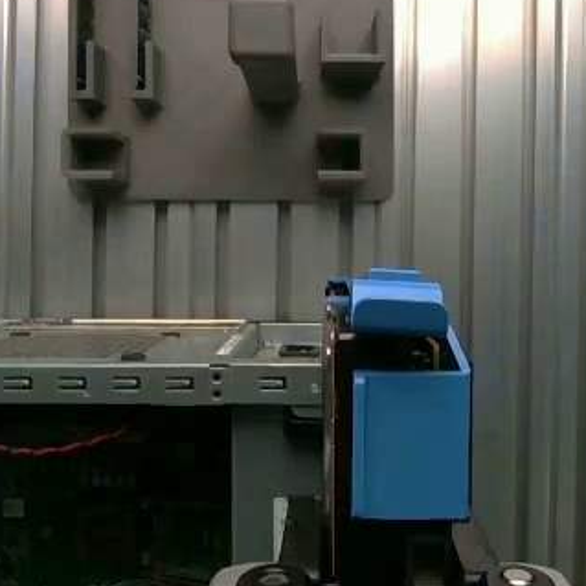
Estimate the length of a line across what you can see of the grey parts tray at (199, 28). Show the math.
Real span ≈ 19.8 cm
Edge pixels: (69, 30), (391, 26)
Span in the image = sqrt((391 - 69)^2 + (30 - 26)^2) = 322 px
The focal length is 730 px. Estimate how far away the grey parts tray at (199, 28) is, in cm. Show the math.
Distance from the camera = focal length * real span / span in the image = 730 * 19.8 / 322 = 44.9 cm
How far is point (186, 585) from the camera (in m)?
0.442
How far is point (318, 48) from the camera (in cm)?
46.8
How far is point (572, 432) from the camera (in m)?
0.479
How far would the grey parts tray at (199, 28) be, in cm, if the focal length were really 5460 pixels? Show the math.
Distance from the camera = focal length * real span / span in the image = 5460 * 19.8 / 322 = 335.7 cm
